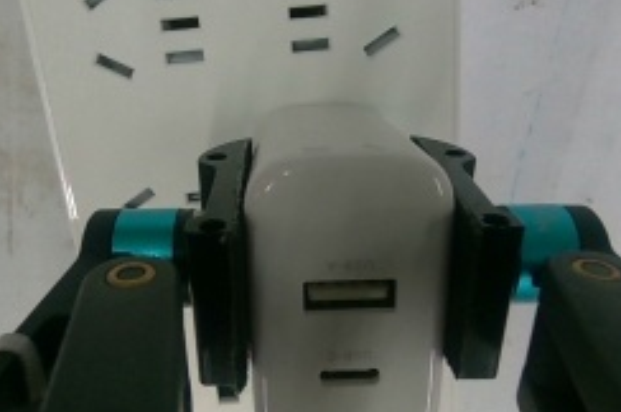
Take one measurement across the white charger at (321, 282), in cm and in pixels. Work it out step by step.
Physical size ≈ 2.5 cm
Edges: (253, 282), (446, 282)
Size in the image = 446 - 253 = 193 px
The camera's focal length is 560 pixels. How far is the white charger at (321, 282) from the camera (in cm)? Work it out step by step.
Depth = focal length * physical size / size in the image = 560 * 2.5 / 193 = 7.3 cm
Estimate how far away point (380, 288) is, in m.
0.072
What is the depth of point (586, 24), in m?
0.139
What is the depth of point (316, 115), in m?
0.094
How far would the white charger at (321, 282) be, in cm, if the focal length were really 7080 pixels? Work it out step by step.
Depth = focal length * physical size / size in the image = 7080 * 2.5 / 193 = 91.7 cm
